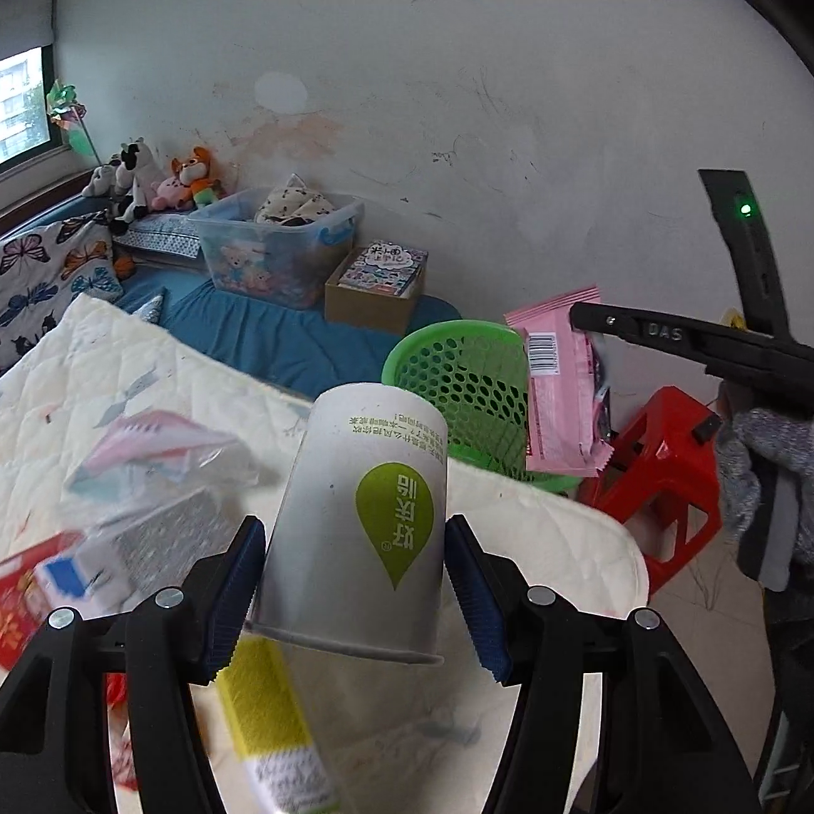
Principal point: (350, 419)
Query: Give the 3D coordinates of the white paper cup relative to the camera origin, in inches, with the axis convention x right, y down, z forward.
Result: [0.0, 1.3, 3.5]
